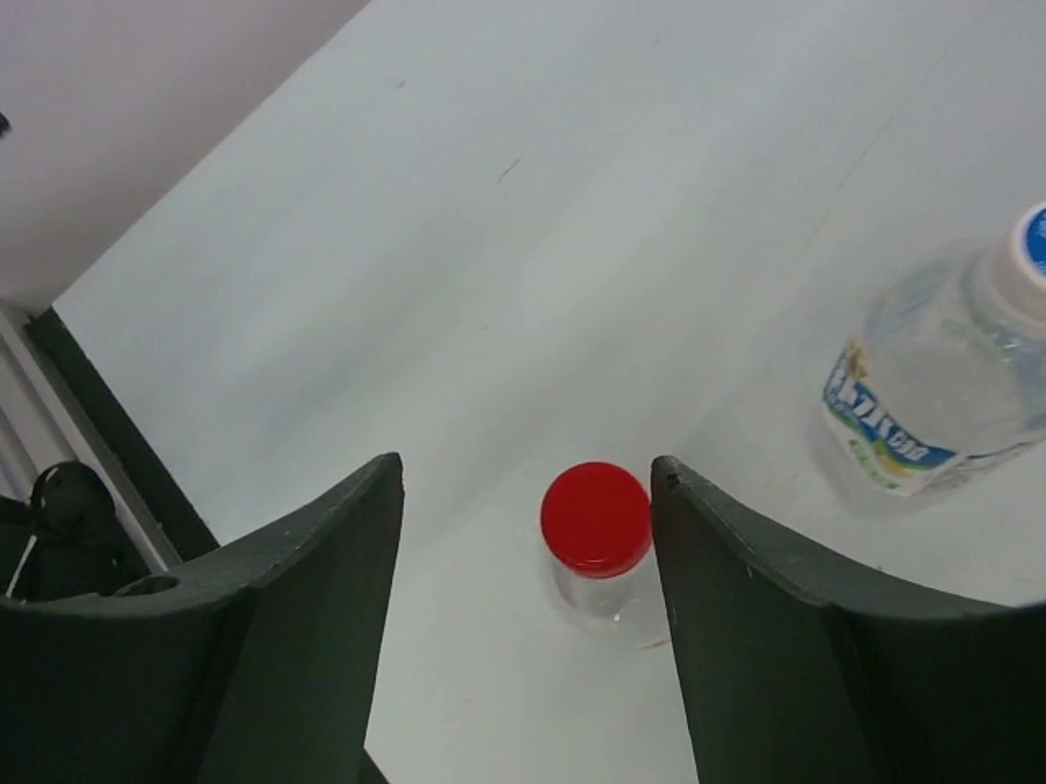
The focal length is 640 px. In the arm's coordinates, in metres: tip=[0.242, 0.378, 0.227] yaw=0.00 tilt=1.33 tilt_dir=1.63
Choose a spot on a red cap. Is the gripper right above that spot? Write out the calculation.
Red cap: pixel (597, 505)
Spot straight below the gripper: (557, 503)
Offset right in the picture: about 0.012 m
Offset up in the picture: about -0.001 m
Picture right, in the arm's axes = (cos(yaw), sin(yaw)) = (cos(0.00), sin(0.00)) = (1.000, 0.000)
Picture up, in the arm's axes = (-sin(yaw), cos(yaw)) = (0.000, 1.000)
Move = offset right * picture right + offset up * picture up = 0.012 * (1.000, 0.000) + (-0.001) * (0.000, 1.000) = (0.012, -0.001) m
Goal = tip + move = (0.242, 0.378) + (0.012, -0.001) = (0.254, 0.377) m
Distance to move = sqrt(0.012^2 + (-0.001)^2) = 0.012 m
Lined up (within 0.02 m)? 0.012 < 0.02, so yes
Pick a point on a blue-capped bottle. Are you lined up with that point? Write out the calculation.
Blue-capped bottle: pixel (935, 391)
Spot straight below the gripper: (557, 503)
Offset right in the picture: about 0.111 m
Offset up in the picture: about 0.033 m
Picture right, in the arm's axes = (cos(yaw), sin(yaw)) = (cos(0.00), sin(0.00)) = (1.000, 0.000)
Picture up, in the arm's axes = (-sin(yaw), cos(yaw)) = (0.000, 1.000)
Move = offset right * picture right + offset up * picture up = 0.111 * (1.000, 0.000) + 0.033 * (0.000, 1.000) = (0.111, 0.033) m
Goal = tip + move = (0.242, 0.378) + (0.111, 0.033) = (0.353, 0.411) m
Distance to move = sqrt(0.111^2 + 0.033^2) = 0.116 m
Lined up (within 0.02 m)? 0.116 >= 0.02, so no
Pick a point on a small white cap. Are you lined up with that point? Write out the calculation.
Small white cap: pixel (1015, 276)
Spot straight below the gripper: (557, 503)
Offset right in the picture: about 0.120 m
Offset up in the picture: about 0.043 m
Picture right, in the arm's axes = (cos(yaw), sin(yaw)) = (cos(0.00), sin(0.00)) = (1.000, 0.000)
Picture up, in the arm's axes = (-sin(yaw), cos(yaw)) = (0.000, 1.000)
Move = offset right * picture right + offset up * picture up = 0.120 * (1.000, 0.000) + 0.043 * (0.000, 1.000) = (0.120, 0.043) m
Goal = tip + move = (0.242, 0.378) + (0.120, 0.043) = (0.362, 0.421) m
Distance to move = sqrt(0.120^2 + 0.043^2) = 0.127 m
Lined up (within 0.02 m)? 0.127 >= 0.02, so no
